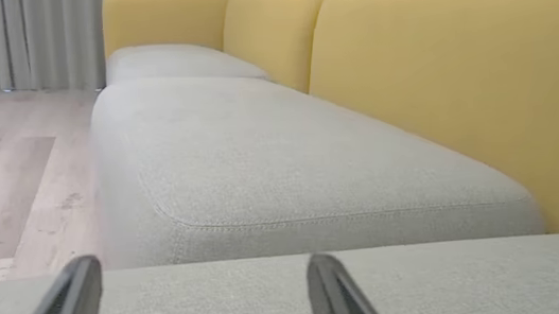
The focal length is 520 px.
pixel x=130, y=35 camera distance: 269.0 centimetres
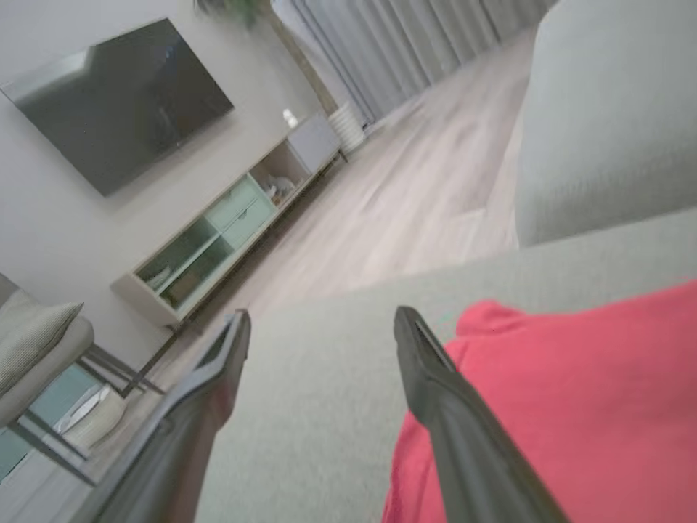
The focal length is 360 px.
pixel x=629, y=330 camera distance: 12.1 centimetres
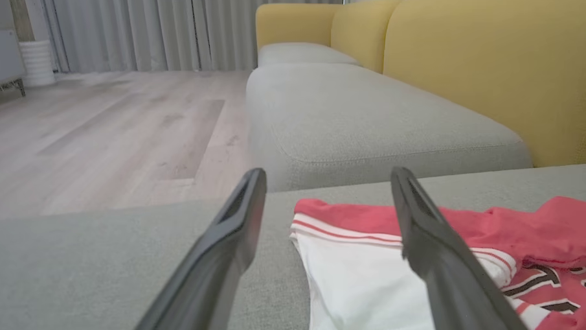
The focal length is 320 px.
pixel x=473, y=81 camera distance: 83.3 centimetres
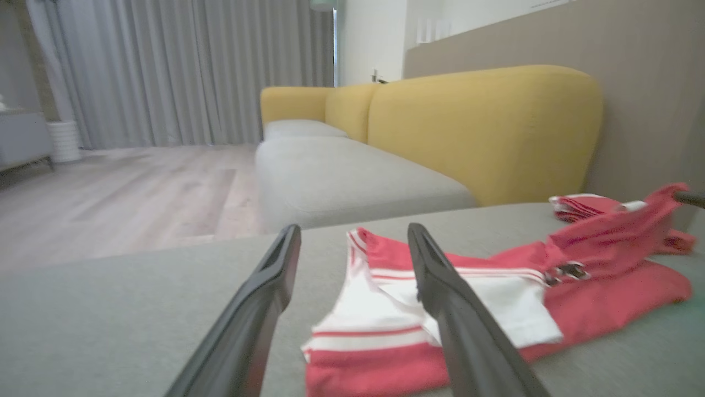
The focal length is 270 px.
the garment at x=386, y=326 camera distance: 20.7 centimetres
